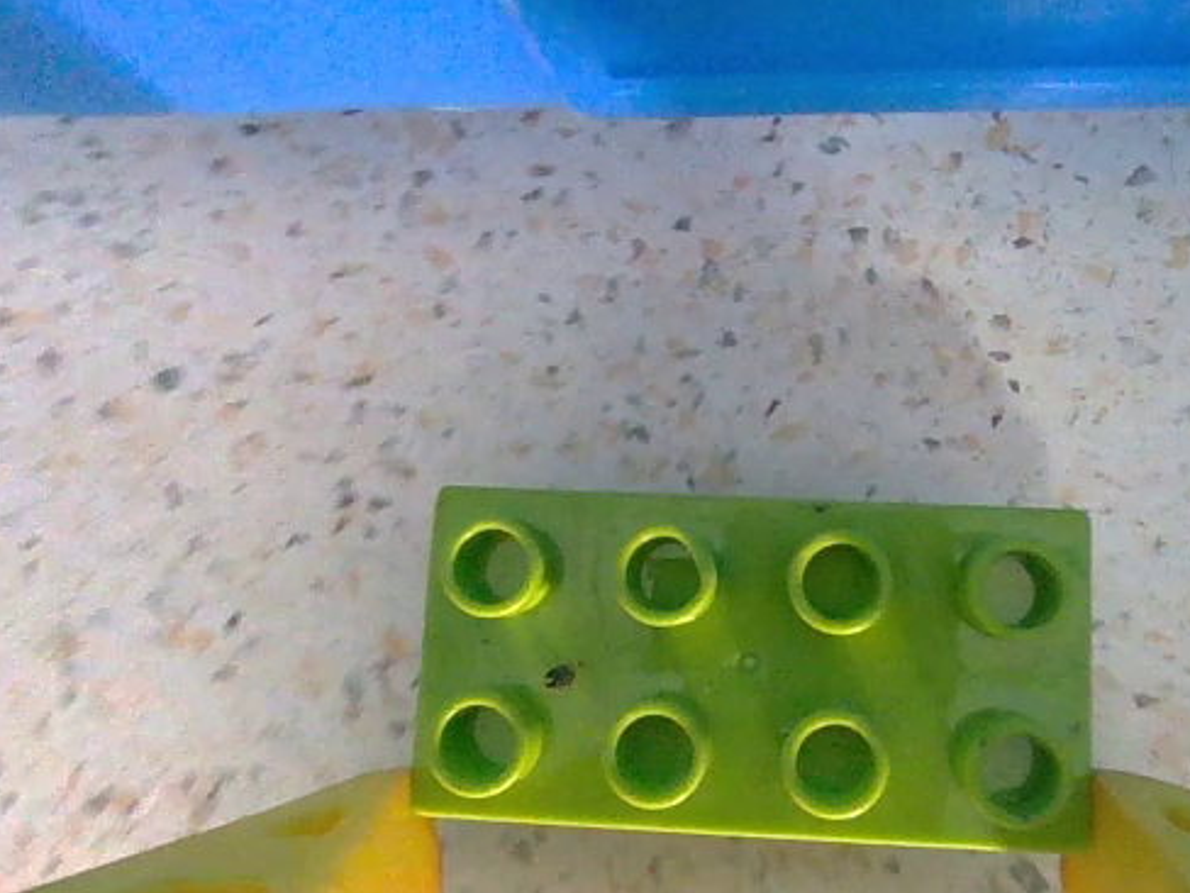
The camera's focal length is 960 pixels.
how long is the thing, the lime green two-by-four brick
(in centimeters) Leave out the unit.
6.1
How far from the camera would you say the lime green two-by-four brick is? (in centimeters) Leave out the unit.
8.7
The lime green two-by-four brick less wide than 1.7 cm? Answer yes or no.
no
